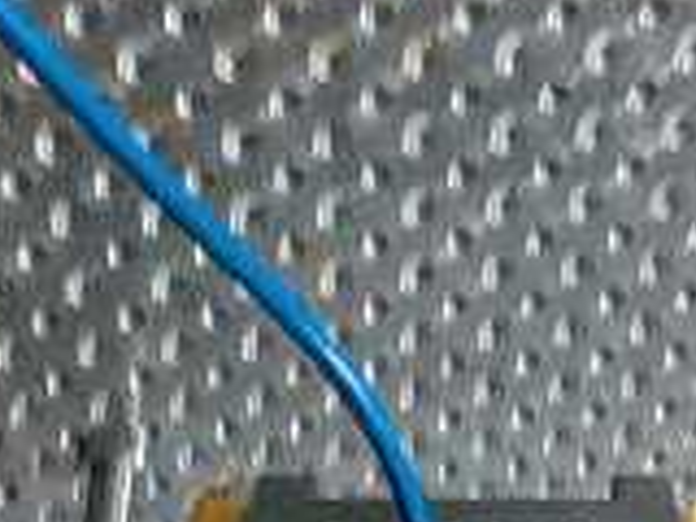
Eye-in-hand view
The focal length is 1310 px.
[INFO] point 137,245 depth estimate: 31.3 centimetres.
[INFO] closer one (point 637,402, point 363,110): Point 363,110.
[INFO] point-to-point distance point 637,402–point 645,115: 9.0 centimetres.
